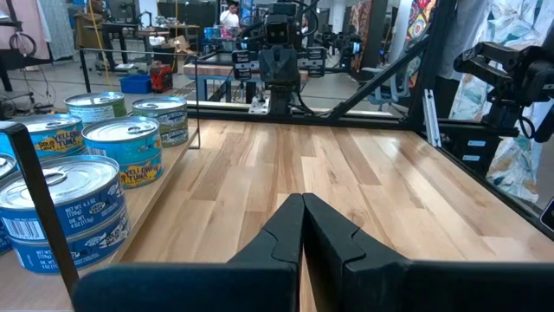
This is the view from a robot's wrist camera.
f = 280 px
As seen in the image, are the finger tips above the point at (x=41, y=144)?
No.
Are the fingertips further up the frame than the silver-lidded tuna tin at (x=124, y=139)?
No.
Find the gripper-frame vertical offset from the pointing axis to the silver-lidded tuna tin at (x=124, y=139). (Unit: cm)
3 cm down.
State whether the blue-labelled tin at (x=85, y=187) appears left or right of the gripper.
Left.
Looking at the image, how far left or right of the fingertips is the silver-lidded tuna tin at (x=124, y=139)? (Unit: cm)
18 cm left.
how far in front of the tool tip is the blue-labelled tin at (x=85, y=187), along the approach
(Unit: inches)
Approximately 4 in.
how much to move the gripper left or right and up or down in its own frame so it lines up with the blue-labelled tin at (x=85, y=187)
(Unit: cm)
16 cm left, 4 cm down.
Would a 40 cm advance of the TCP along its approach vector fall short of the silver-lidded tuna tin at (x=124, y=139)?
No.
